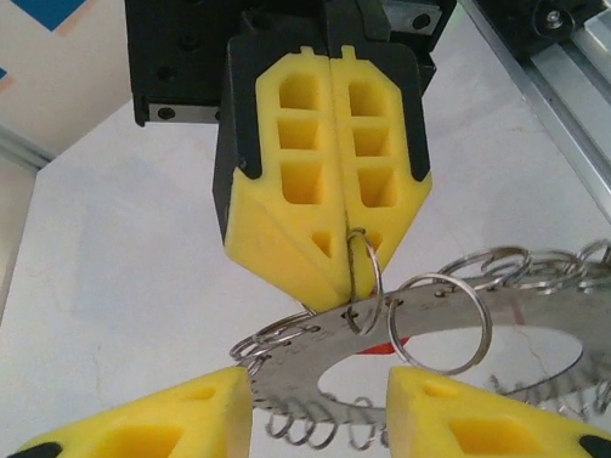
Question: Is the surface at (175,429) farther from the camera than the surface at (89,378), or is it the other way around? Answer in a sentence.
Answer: Between the surface at (175,429) and the surface at (89,378), the object deeper in the scene is the surface at (89,378).

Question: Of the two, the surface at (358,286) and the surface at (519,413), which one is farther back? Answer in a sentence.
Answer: Comparing the surface at (358,286) with the surface at (519,413), the object at greater depth is the surface at (358,286).

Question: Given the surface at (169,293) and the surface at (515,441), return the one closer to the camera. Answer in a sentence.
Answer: Out of the surface at (169,293) and the surface at (515,441), closest to the camera is the surface at (515,441).

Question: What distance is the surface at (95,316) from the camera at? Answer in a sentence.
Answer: The depth of the surface at (95,316) is 539 millimeters.

